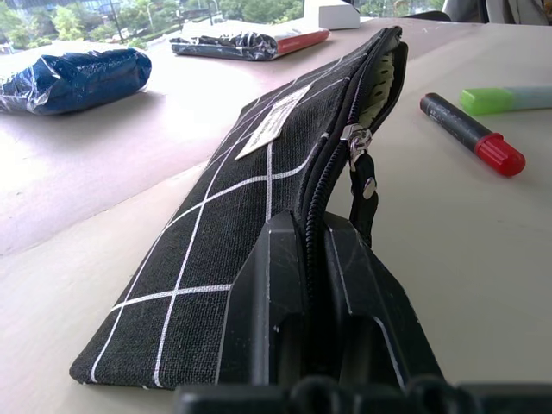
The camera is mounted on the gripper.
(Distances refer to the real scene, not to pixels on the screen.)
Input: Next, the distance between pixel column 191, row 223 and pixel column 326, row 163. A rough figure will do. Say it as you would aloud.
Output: Seven centimetres
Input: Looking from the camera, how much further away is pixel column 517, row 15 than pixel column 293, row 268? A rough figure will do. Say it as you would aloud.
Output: Eighty-four centimetres
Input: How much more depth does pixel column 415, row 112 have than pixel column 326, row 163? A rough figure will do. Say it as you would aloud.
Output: Twenty centimetres
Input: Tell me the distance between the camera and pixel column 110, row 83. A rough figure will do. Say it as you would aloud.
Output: Thirty-six centimetres
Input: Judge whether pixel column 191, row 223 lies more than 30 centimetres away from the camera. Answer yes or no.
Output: No
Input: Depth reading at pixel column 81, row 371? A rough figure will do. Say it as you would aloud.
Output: Twelve centimetres
